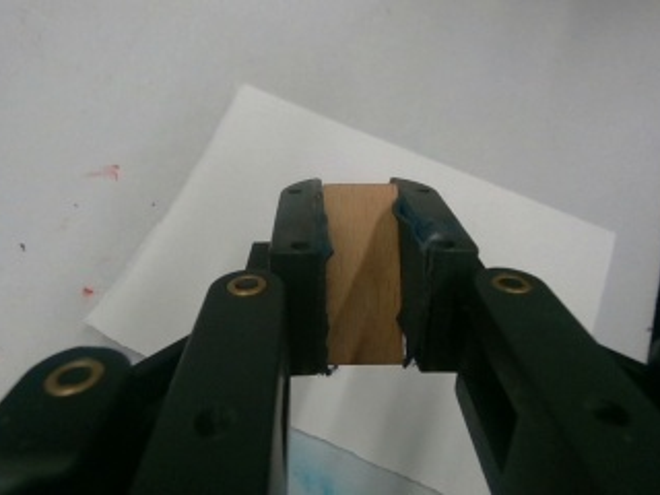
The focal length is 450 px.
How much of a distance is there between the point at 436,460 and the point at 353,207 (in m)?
0.09

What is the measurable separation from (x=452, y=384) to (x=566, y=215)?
73mm

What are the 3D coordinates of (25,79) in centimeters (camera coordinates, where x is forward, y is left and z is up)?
(16.5, 11.4, 6.3)

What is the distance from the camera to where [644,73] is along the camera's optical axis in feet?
0.58

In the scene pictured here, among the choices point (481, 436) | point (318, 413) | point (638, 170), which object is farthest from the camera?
point (638, 170)

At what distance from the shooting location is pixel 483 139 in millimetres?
165

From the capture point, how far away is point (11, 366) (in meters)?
0.14

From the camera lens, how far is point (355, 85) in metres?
0.17

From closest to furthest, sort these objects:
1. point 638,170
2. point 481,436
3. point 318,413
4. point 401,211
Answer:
point 481,436, point 401,211, point 318,413, point 638,170

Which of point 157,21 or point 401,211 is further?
point 157,21

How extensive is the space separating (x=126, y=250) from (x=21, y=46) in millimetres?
95

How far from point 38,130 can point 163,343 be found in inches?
3.62

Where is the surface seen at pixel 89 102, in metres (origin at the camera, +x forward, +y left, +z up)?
(0.164, 0.089, 0.054)

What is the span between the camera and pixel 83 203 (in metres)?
0.15

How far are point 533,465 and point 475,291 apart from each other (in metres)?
0.03

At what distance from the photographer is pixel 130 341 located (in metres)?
0.14

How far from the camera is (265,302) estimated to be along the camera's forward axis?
0.237ft

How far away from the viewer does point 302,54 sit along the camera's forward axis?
172 mm

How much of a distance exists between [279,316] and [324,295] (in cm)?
1.5

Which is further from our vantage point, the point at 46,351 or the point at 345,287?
the point at 46,351

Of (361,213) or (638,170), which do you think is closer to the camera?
(361,213)

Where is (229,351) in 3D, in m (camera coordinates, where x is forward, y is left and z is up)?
(0.062, 0.014, -0.014)

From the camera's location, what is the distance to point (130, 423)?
61mm
